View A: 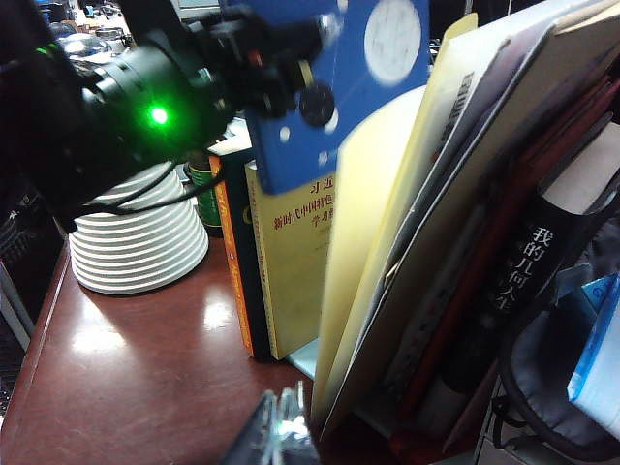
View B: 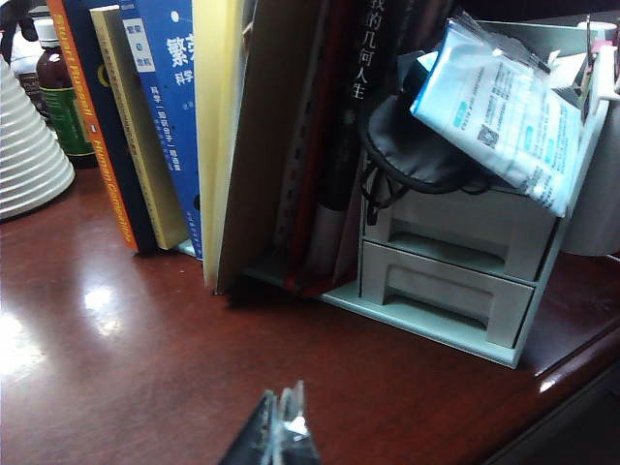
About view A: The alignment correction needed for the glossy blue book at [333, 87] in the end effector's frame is 1.6 centimetres to the right and 0.4 centimetres up.
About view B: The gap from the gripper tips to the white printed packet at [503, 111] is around 20.7 centimetres.
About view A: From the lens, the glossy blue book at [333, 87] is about 31.7 centimetres away.
